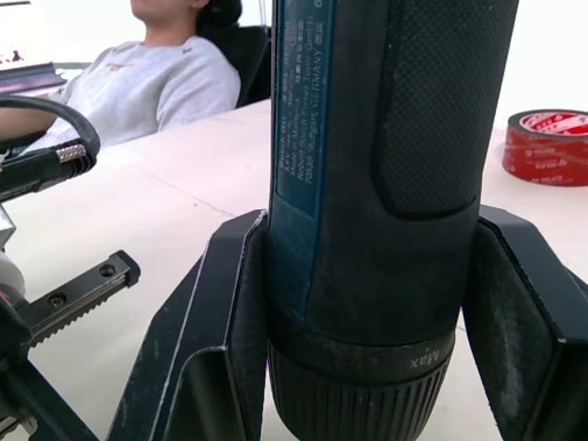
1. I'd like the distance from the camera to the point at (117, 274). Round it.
19 centimeters
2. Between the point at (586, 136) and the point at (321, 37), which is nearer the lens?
The point at (321, 37)
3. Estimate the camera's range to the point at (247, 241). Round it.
8 centimeters
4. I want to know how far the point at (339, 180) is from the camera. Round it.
7 centimeters
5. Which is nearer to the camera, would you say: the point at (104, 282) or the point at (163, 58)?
The point at (104, 282)
